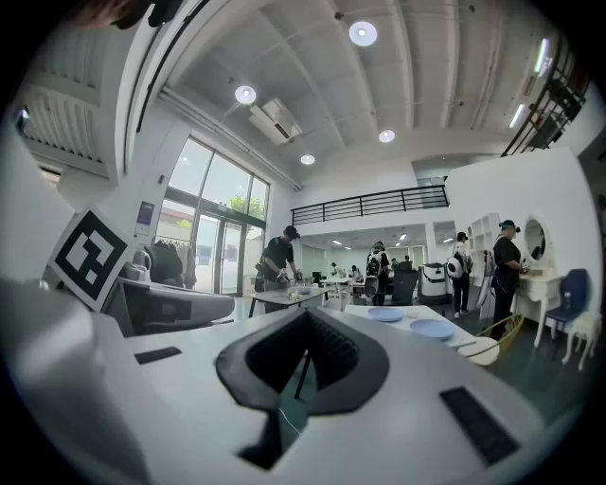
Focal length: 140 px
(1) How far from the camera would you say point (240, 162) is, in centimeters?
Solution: Point (240, 162) sits about 424.4 cm away.
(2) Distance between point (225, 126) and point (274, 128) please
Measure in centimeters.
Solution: About 142.8 cm, straight-line.
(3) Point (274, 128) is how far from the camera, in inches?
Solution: Its depth is about 143.5 in.
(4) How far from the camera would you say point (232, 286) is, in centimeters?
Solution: 399.1 cm from the camera.
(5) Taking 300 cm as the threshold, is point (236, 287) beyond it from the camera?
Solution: Yes
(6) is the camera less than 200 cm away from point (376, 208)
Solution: No
